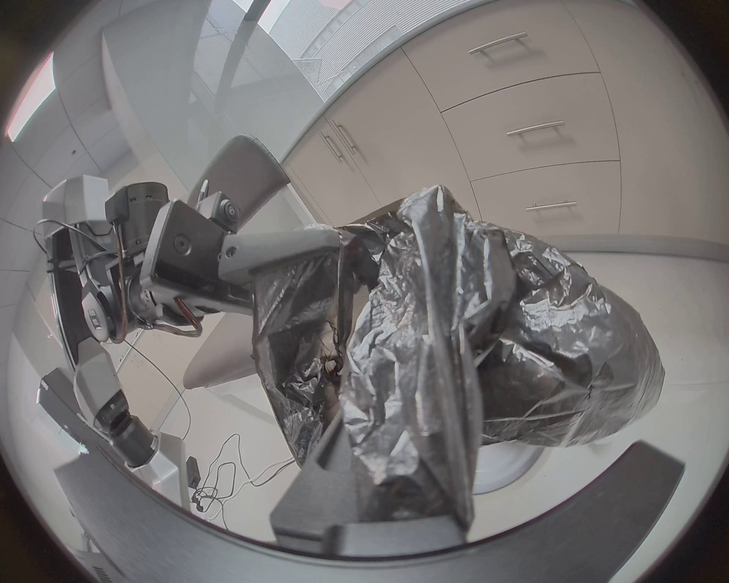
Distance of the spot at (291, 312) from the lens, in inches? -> roughly 4.3 inches
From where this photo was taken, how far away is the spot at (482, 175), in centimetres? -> roughly 48.1 centimetres
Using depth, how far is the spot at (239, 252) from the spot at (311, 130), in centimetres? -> roughly 84.8 centimetres
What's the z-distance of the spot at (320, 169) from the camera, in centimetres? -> roughly 79.5 centimetres
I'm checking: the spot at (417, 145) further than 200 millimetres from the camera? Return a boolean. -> true
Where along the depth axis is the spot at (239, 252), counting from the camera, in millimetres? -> roughly 98 millimetres
